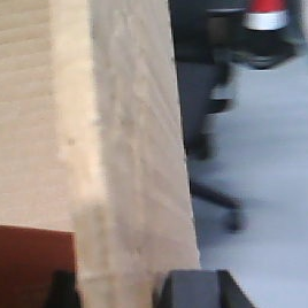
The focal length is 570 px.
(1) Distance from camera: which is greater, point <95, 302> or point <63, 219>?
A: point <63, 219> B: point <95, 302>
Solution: A
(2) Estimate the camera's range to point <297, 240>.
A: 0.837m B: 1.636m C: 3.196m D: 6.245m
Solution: B
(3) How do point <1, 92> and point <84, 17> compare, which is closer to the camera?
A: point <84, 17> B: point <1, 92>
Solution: A
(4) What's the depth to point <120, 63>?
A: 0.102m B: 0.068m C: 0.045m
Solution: A
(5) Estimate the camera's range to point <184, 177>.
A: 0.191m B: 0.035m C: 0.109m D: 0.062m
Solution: A
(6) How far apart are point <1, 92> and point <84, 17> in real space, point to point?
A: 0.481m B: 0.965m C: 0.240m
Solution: C
